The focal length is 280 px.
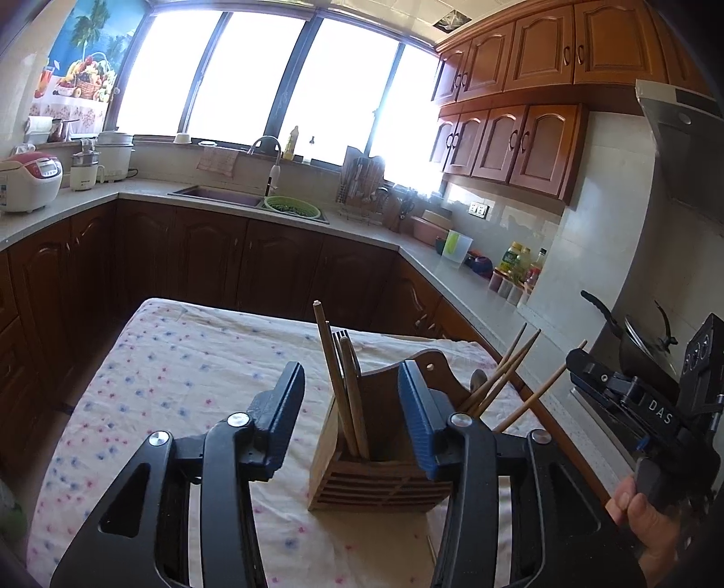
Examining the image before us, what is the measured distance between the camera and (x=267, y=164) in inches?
58.92

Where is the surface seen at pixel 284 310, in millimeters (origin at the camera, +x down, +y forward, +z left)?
(68, 1358, 315)

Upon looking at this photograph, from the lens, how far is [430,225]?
1.588 metres

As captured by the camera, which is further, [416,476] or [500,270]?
[500,270]

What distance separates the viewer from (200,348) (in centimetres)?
38.8

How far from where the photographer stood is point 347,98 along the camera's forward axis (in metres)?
1.560

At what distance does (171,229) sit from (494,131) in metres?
1.608

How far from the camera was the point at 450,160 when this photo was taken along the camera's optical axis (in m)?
1.428

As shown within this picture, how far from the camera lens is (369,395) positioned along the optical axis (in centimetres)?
22.7

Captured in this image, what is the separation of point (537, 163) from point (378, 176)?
90.6cm

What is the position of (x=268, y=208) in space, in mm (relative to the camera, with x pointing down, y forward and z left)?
(-427, 1267, 385)

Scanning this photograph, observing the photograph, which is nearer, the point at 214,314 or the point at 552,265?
the point at 214,314

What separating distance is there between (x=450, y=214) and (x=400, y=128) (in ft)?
2.378

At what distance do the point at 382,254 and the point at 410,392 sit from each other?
1.250m

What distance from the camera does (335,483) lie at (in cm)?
19.5

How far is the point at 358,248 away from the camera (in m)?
1.287

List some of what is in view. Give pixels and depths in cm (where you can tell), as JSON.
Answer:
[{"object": "fork", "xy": [339, 336]}, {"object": "floral tablecloth", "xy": [181, 385], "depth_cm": 31.1}, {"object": "spoon", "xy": [478, 378], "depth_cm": 25.2}, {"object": "wooden utensil holder", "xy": [380, 480], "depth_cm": 19.4}, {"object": "stove", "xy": [605, 422]}, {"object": "sink", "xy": [217, 197]}]
